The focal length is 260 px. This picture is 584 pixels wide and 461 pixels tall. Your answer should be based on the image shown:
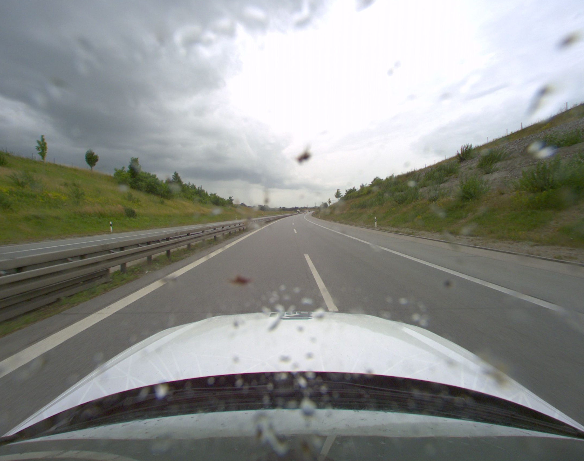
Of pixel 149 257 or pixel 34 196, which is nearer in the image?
pixel 149 257

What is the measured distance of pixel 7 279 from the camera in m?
3.79

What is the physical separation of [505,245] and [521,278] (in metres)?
5.85

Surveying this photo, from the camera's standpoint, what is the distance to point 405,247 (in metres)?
11.9

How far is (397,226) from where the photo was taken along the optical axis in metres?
23.6

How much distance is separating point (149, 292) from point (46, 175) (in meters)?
47.9

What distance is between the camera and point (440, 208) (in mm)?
21500

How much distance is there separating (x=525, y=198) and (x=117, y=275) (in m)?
18.9

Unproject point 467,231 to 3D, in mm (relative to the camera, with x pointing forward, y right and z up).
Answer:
(14516, 9578, -26)

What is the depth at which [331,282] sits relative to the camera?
5915 mm

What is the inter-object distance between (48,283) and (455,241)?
15.5 metres

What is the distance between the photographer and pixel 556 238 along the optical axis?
33.1 ft

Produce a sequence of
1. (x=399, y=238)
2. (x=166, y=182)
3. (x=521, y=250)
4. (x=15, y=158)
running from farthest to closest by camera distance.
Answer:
(x=166, y=182)
(x=15, y=158)
(x=399, y=238)
(x=521, y=250)

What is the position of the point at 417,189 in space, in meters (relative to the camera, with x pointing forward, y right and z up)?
(33.29, 15.99, 5.17)

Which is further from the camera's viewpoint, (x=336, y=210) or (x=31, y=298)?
(x=336, y=210)

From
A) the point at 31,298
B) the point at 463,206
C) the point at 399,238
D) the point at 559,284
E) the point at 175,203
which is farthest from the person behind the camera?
the point at 175,203

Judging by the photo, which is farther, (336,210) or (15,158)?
(336,210)

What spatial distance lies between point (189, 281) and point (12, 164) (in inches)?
1856

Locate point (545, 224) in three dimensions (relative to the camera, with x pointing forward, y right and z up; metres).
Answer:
(11.51, 10.92, 0.26)

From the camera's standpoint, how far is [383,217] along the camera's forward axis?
3029cm

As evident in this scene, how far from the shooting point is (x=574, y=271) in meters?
6.96

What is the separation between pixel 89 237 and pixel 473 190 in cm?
2976

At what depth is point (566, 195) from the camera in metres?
12.3
